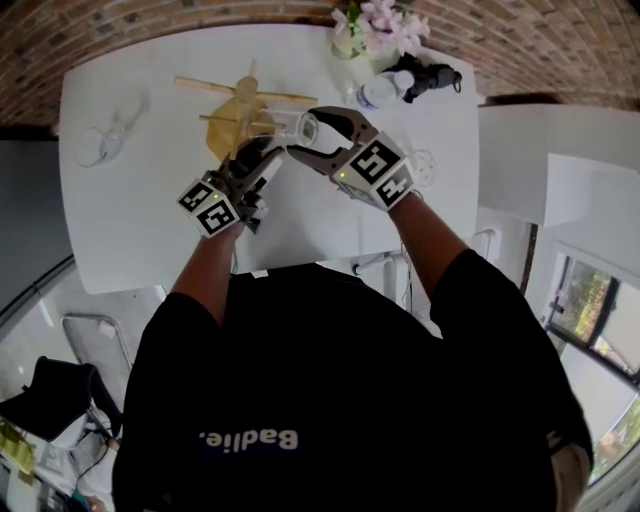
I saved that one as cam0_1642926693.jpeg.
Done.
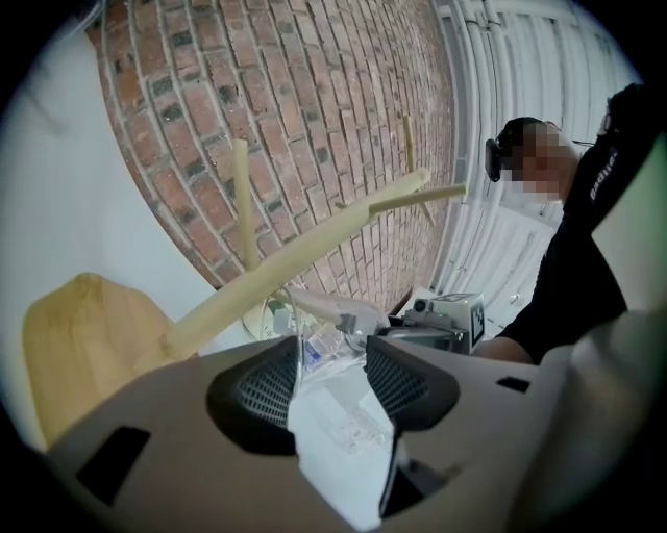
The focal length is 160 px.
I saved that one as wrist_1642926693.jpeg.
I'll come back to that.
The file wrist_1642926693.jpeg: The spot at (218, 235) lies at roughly 30.0 centimeters from the camera.
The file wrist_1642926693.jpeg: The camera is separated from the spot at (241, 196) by 7.7 centimeters.
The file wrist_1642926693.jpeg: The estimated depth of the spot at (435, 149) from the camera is 74.7 centimeters.
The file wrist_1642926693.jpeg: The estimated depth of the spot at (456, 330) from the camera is 14.8 centimeters.
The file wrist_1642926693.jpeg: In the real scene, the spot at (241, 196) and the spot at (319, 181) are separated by 37.8 centimeters, point to point.
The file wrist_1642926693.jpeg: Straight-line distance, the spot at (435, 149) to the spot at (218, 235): 117.8 centimeters.
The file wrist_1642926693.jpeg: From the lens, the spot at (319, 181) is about 40.6 centimeters away.
